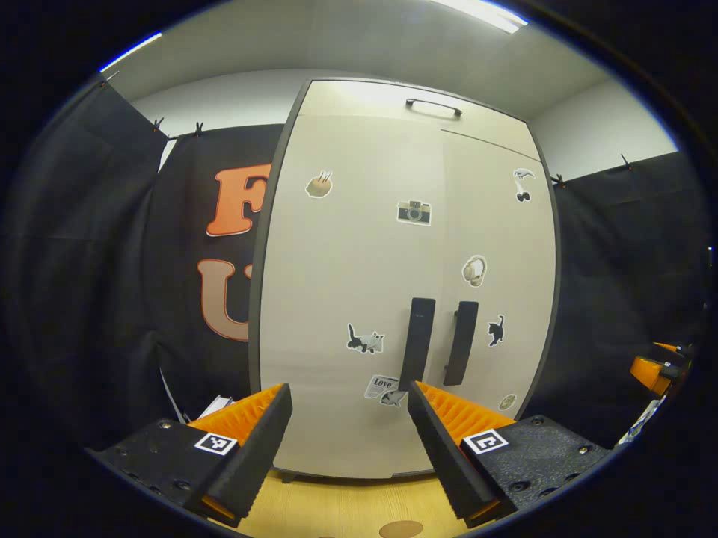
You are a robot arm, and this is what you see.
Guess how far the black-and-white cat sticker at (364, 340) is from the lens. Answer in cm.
31.2
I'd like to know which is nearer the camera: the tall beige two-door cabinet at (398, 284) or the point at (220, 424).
point at (220, 424)
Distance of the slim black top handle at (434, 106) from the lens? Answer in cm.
36.4
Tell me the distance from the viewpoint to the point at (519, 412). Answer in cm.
31.3
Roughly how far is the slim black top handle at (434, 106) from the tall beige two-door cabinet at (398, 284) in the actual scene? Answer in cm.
41.9
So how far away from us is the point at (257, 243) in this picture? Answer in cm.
31.5
